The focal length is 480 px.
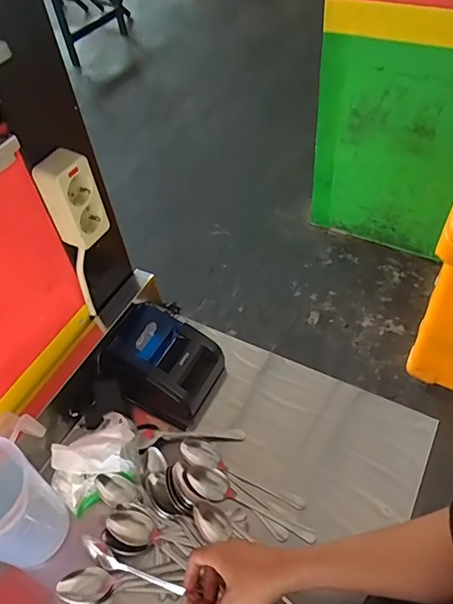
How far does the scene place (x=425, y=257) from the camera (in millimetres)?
2074

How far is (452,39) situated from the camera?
4.557ft

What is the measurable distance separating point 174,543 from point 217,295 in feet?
4.89

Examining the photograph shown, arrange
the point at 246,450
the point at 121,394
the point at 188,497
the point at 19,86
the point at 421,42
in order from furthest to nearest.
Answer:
the point at 421,42
the point at 246,450
the point at 121,394
the point at 188,497
the point at 19,86

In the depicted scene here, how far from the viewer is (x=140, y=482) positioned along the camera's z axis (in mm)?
661

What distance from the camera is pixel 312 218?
217.9 cm

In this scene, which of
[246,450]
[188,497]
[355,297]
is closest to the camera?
[188,497]

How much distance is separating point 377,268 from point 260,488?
1564 millimetres

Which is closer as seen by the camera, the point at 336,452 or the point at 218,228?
the point at 336,452

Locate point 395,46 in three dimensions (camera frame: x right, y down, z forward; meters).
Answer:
(0.524, -0.791, 1.491)

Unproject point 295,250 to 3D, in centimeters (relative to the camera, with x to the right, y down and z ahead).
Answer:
(30.0, -22.4, 208.9)

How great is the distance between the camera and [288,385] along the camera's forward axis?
2.842 feet

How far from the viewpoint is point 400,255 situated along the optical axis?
2097 mm

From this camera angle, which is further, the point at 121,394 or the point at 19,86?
the point at 121,394

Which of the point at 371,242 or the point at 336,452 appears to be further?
the point at 371,242

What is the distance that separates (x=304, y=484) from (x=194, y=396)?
0.23 m

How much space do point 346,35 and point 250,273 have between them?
912mm

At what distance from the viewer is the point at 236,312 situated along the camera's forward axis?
1.92m

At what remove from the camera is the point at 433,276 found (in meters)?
2.00

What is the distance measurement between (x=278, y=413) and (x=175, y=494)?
0.929ft

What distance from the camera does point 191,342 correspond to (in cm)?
72.1

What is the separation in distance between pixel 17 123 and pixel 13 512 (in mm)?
415

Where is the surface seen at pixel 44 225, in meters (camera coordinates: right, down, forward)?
(-0.229, -0.097, 0.608)
